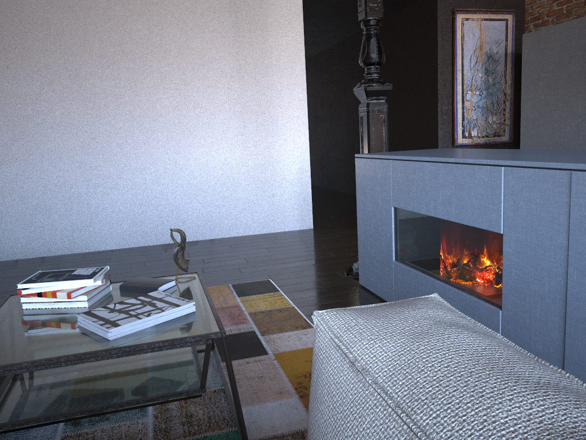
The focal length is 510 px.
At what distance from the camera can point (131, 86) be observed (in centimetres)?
469

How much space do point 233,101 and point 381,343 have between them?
447 centimetres

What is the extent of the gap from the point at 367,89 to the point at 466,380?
112 inches

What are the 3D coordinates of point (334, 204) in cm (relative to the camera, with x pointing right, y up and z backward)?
(58, 26, -710)

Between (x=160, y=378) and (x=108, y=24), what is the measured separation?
388 cm

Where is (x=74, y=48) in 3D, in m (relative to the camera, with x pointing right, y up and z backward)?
(-1.94, 1.55, -4.51)

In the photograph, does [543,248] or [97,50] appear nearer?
[543,248]

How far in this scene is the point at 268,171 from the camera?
5162 millimetres

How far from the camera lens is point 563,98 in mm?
4419

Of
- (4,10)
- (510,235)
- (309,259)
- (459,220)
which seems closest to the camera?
(510,235)

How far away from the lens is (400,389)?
659mm

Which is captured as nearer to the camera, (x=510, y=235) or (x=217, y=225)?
(x=510, y=235)

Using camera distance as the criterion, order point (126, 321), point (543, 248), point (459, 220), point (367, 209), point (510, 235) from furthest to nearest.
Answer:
point (367, 209)
point (459, 220)
point (510, 235)
point (543, 248)
point (126, 321)

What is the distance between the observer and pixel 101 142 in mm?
4687

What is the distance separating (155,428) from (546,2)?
5.72 meters

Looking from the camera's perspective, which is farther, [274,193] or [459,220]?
[274,193]

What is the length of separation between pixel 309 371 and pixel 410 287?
786 millimetres

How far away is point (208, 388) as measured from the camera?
1994mm

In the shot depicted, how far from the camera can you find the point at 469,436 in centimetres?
54

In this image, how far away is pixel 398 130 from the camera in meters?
6.52

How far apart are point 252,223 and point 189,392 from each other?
3.69 m

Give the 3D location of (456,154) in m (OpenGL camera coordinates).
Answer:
(0.76, 0.32, -2.38)

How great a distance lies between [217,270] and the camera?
3861 millimetres
